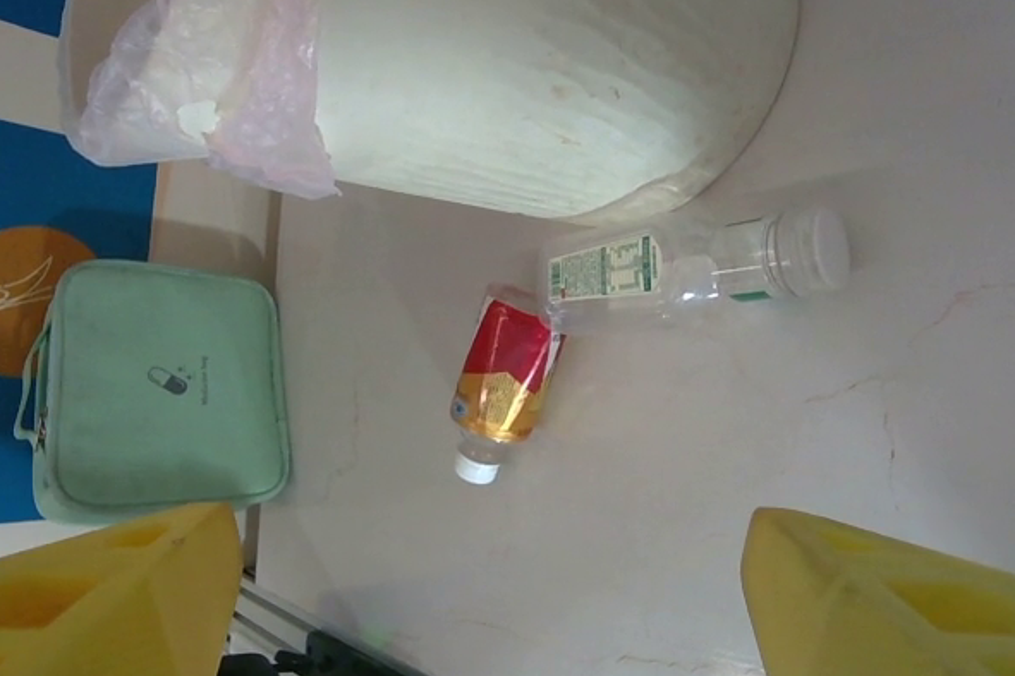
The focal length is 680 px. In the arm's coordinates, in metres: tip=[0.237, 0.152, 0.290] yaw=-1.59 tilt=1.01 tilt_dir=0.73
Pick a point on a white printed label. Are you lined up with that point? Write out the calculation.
White printed label: at (626, 266)
Where the gripper would land if lowered vertically: (985, 472)
Gap right in the picture: about -0.133 m
Gap up in the picture: about 0.101 m
Picture right, in the arm's axes = (cos(yaw), sin(yaw)) = (cos(-1.59), sin(-1.59)) = (-0.019, -1.000)
Picture up, in the arm's axes = (-sin(yaw), cos(yaw)) = (1.000, -0.019)
Move = gap right * picture right + gap up * picture up = -0.133 * (-0.019, -1.000) + 0.101 * (1.000, -0.019) = (0.104, 0.131) m
New position = tip + move = (0.237, 0.152) + (0.104, 0.131) = (0.341, 0.283) m
Distance to move = sqrt(0.104^2 + 0.131^2) = 0.167 m
Lined up (within 0.02 m)? 0.167 >= 0.02, so no
